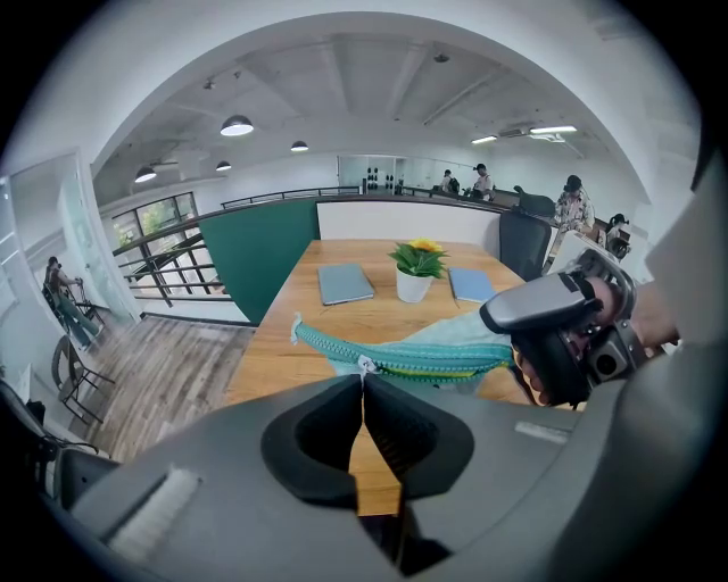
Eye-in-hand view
Input: I need to know which is nearer the camera, pixel (340, 210) or pixel (502, 163).
Output: pixel (340, 210)
Input: Is pixel (361, 277) more remote from the camera than pixel (473, 230)? Yes or no?
Output: no
Input: Tell me: pixel (273, 183) or pixel (236, 288), which is nearer the camera?
Output: pixel (236, 288)
Input: depth of pixel (338, 185)
Output: 458.0 cm
Input: For the log: distance between pixel (361, 277) and pixel (338, 185)?
Output: 508.6 cm
Input: How far are pixel (340, 210) and pixel (273, 183) from each other?
Output: 517.3 cm
